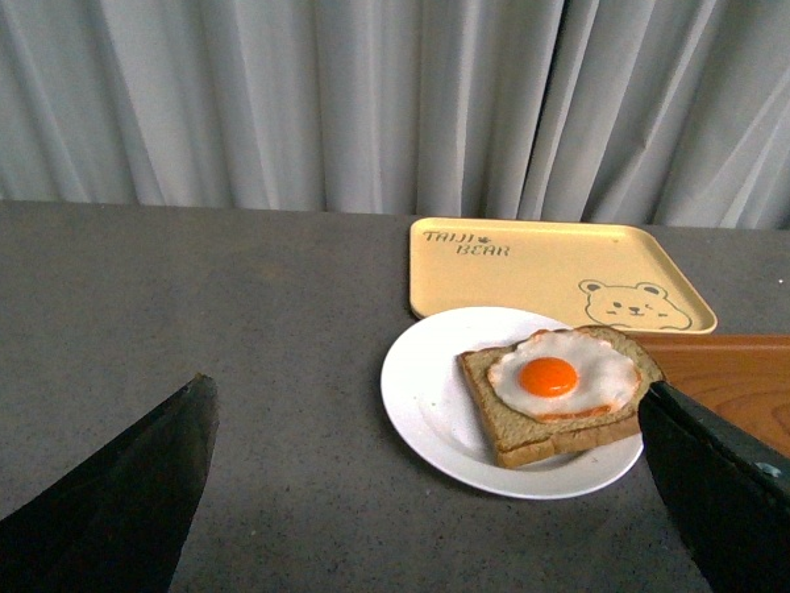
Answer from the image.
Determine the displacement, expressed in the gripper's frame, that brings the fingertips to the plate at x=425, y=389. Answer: 3.1 cm right; 21.5 cm down; 24.7 cm forward
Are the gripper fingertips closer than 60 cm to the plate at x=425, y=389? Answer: yes
